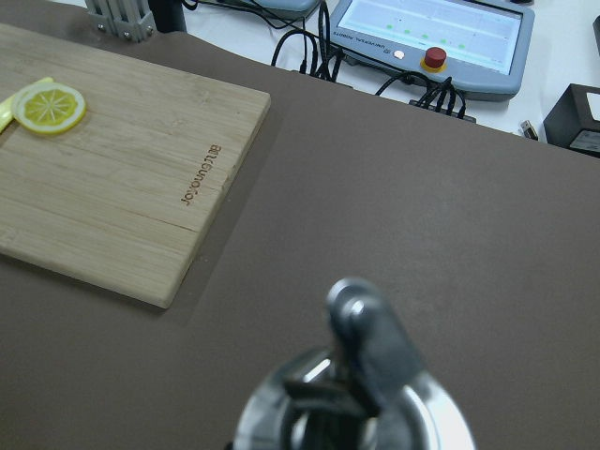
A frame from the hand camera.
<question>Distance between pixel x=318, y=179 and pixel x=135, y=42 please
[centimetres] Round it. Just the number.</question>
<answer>27</answer>
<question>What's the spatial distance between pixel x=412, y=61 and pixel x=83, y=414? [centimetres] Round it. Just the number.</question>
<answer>57</answer>
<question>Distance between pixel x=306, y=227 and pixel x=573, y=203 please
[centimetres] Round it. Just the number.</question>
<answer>25</answer>
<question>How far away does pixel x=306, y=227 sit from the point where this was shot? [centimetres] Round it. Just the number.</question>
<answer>38</answer>
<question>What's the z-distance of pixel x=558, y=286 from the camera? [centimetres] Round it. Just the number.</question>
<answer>36</answer>
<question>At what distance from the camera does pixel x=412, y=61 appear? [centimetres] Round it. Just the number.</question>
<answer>61</answer>
